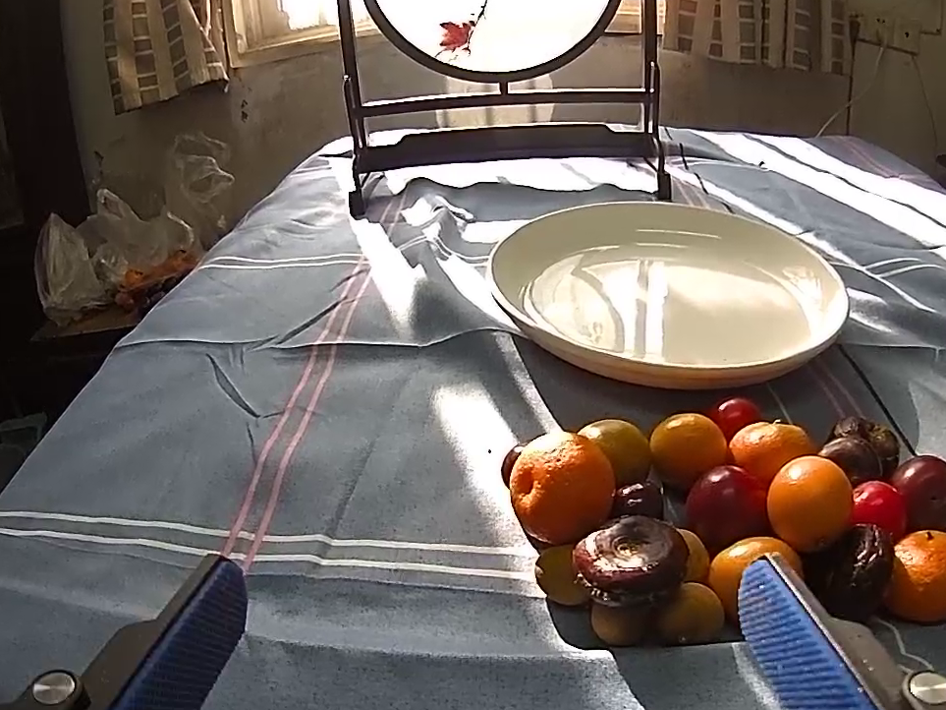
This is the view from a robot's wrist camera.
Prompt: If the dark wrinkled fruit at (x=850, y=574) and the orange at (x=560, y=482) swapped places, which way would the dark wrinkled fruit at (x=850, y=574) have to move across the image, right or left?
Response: left

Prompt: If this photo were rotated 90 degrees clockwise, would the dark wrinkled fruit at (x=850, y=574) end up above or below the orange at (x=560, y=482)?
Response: below

